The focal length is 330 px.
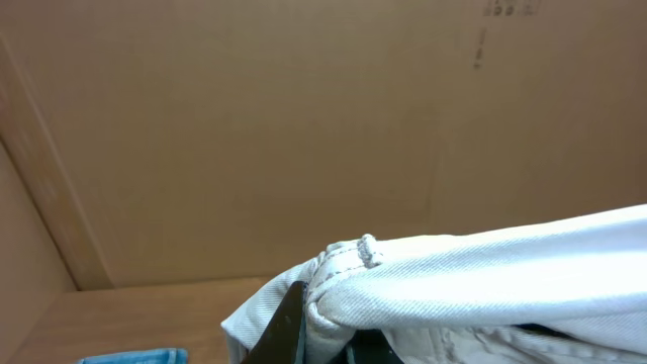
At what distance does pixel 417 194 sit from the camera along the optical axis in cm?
80.5

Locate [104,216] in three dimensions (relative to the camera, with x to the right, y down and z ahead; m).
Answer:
(-0.499, 0.077, 0.738)

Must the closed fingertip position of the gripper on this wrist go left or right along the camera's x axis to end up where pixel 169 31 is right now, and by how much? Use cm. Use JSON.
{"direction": "left", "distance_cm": 27.1}

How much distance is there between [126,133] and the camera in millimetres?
649

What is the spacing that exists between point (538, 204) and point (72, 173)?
1112mm

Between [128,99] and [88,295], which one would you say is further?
[88,295]

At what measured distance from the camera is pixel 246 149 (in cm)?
69.7

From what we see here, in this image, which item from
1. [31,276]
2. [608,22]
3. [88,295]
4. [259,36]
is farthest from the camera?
[88,295]

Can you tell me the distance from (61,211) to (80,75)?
0.32m

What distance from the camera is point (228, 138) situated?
2.228 feet

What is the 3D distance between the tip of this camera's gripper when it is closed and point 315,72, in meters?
0.59

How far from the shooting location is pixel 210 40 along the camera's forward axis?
586 millimetres

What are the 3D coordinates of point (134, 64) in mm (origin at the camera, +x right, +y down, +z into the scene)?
(-343, -215, 588)

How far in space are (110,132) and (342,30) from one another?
49.2 cm

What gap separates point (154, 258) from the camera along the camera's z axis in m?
0.81

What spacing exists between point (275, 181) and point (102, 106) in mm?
364

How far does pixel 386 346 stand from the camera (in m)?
0.06

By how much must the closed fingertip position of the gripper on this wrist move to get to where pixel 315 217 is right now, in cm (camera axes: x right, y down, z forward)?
(-2.1, 5.1, 71.0)

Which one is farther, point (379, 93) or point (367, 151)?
point (367, 151)

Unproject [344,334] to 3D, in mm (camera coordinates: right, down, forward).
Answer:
(4, 32, 69)

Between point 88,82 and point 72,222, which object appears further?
point 72,222

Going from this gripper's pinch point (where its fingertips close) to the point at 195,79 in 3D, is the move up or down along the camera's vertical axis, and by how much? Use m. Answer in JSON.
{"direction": "up", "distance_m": 0.228}

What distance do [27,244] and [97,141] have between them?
28.8cm

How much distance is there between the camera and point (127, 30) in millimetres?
561

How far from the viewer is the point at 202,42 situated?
1.919 ft

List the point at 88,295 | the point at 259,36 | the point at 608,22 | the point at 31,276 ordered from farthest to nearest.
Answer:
the point at 88,295 → the point at 31,276 → the point at 608,22 → the point at 259,36

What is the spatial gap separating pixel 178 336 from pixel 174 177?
0.35m
